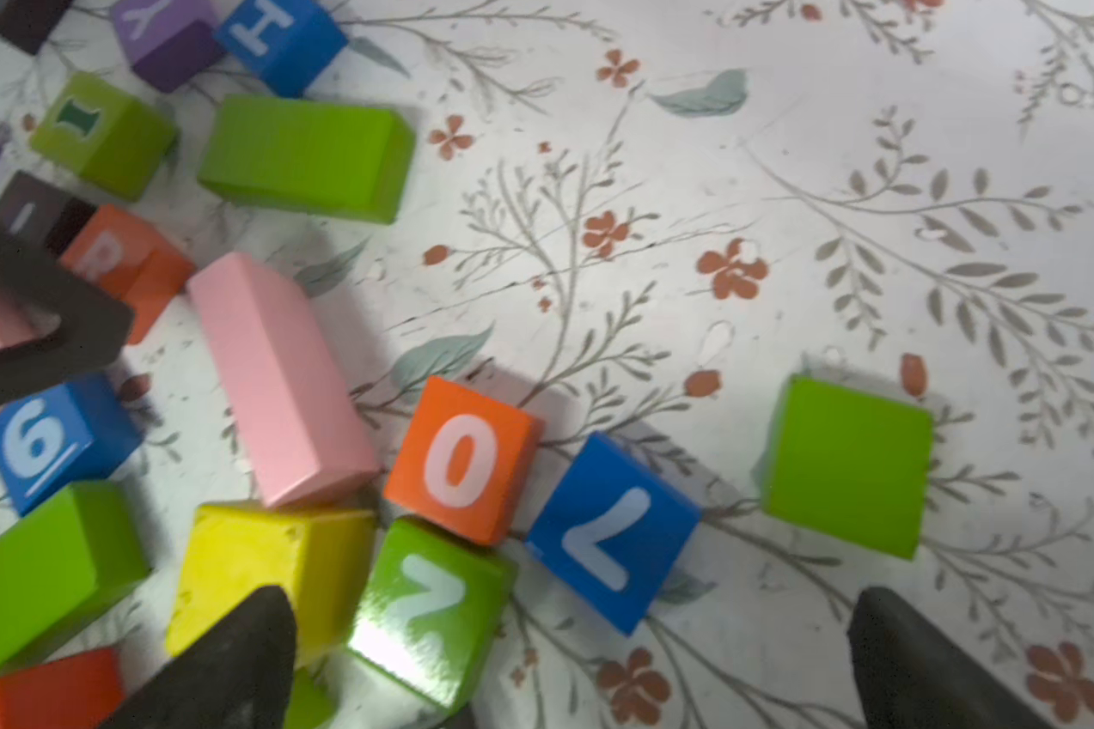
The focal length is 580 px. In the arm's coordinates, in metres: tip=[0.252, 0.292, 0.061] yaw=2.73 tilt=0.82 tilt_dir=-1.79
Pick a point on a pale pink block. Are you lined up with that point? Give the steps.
Pale pink block: pixel (303, 433)
Where the gripper would land, going straight down: (605, 601)
Offset right in the picture ≈ -0.065 m
Offset up in the picture ≈ 0.033 m
Picture right, in the arm's axes = (cos(yaw), sin(yaw)) = (cos(2.73), sin(2.73)) = (-0.916, 0.400)
Picture up, in the arm's axes = (-sin(yaw), cos(yaw)) = (-0.400, -0.916)
Move = offset right × picture right + offset up × picture up = -0.065 × (-0.916, 0.400) + 0.033 × (-0.400, -0.916) = (0.046, -0.056) m
Goal = tip + move = (0.252, 0.292) + (0.046, -0.056) = (0.298, 0.236) m
Distance to move = √(0.046² + (-0.056)²) = 0.072 m
Lined up (within 0.02 m)? 0.072 ≥ 0.02, so no
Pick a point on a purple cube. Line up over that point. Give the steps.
Purple cube: pixel (166, 21)
Where the gripper would land, going straight down: (605, 601)
Offset right in the picture ≈ -0.146 m
Offset up in the picture ≈ 0.163 m
Picture right, in the arm's axes = (cos(yaw), sin(yaw)) = (cos(2.73), sin(2.73)) = (-0.916, 0.400)
Picture up, in the arm's axes = (-sin(yaw), cos(yaw)) = (-0.400, -0.916)
Move = offset right × picture right + offset up × picture up = -0.146 × (-0.916, 0.400) + 0.163 × (-0.400, -0.916) = (0.069, -0.208) m
Goal = tip + move = (0.252, 0.292) + (0.069, -0.208) = (0.321, 0.084) m
Distance to move = √(0.069² + (-0.208)²) = 0.219 m
Lined up to begin with (within 0.02 m)? 0.219 ≥ 0.02, so no
